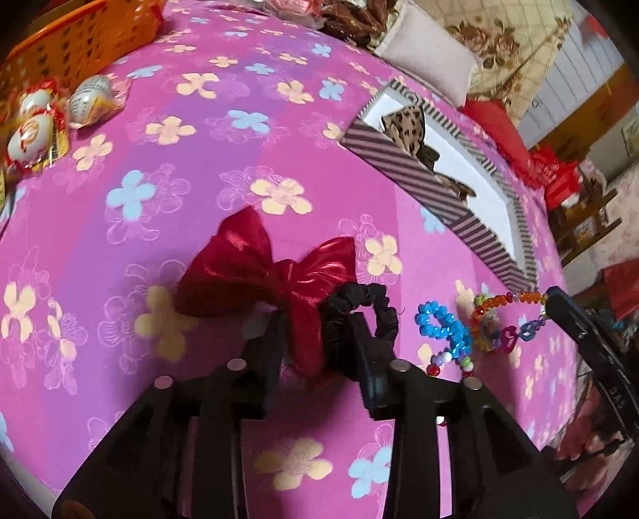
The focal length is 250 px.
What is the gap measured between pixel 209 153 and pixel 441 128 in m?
0.372

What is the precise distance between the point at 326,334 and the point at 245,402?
0.065m

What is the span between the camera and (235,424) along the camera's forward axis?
0.055 m

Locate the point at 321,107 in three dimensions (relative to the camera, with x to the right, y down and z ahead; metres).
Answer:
(0.006, -0.176, 0.242)

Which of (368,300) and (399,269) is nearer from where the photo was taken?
(368,300)

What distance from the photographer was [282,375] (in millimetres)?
125

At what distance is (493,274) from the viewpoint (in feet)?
0.836

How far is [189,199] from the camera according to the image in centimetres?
14.3

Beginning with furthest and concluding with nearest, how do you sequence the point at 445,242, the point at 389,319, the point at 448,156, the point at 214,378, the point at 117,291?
the point at 448,156, the point at 445,242, the point at 389,319, the point at 117,291, the point at 214,378

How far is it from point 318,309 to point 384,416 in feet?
0.226

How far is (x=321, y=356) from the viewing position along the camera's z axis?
0.123 metres

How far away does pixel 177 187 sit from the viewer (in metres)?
0.142

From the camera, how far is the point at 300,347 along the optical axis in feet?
0.396

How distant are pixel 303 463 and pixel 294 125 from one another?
0.877ft

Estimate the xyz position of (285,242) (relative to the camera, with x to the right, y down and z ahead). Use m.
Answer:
(-0.020, -0.012, 0.159)

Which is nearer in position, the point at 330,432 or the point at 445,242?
the point at 330,432

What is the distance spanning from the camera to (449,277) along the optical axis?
0.695 ft

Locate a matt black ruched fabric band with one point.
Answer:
(372, 308)
